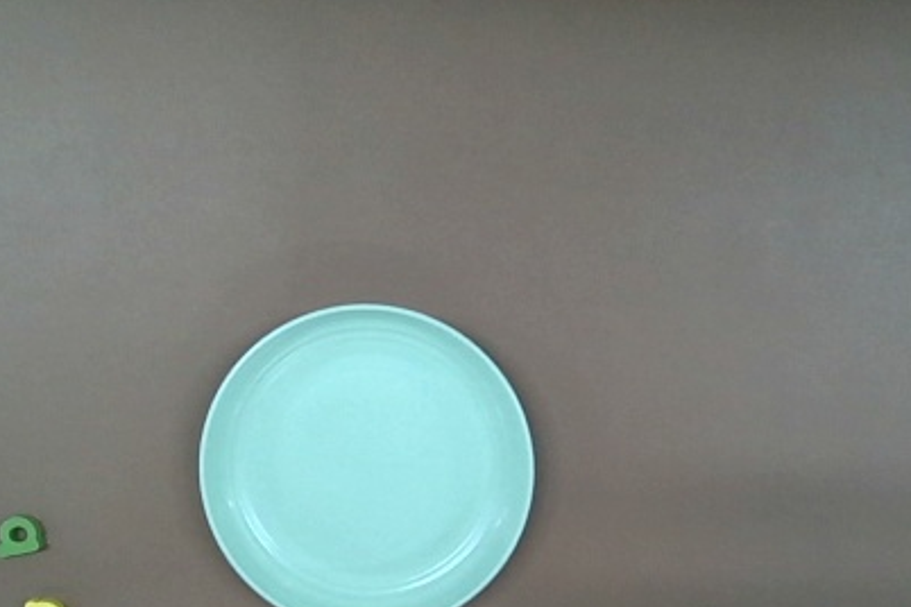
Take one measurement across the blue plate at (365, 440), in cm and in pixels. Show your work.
Actual size ~ 19.8 cm
Opposite edges: (200, 469), (533, 469)
Size in pixels = 533 - 200 = 333 px
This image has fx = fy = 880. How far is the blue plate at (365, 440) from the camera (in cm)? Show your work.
Depth = focal length * actual size / size in pixels = 880 * 19.8 / 333 = 52.3 cm
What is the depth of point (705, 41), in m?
0.51
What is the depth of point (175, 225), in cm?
52.6
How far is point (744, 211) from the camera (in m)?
0.52
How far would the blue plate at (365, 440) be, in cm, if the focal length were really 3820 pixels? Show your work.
Depth = focal length * actual size / size in pixels = 3820 * 19.8 / 333 = 227.1 cm
